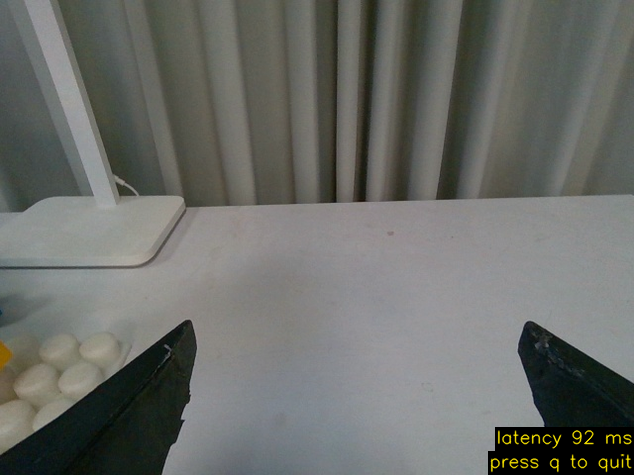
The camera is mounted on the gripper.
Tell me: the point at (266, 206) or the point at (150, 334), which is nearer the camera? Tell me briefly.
That would be the point at (150, 334).

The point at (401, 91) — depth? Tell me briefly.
Close to 54 cm.

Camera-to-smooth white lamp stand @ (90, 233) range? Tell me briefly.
Its depth is about 48 cm.

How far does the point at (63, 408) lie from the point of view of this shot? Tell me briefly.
Somewhere near 25 cm.

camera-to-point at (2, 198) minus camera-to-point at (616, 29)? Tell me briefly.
Around 12 cm deeper.

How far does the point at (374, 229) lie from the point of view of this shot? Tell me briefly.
Its depth is about 50 cm.

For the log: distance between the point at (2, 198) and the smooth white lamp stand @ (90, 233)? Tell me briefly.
Around 25 cm.

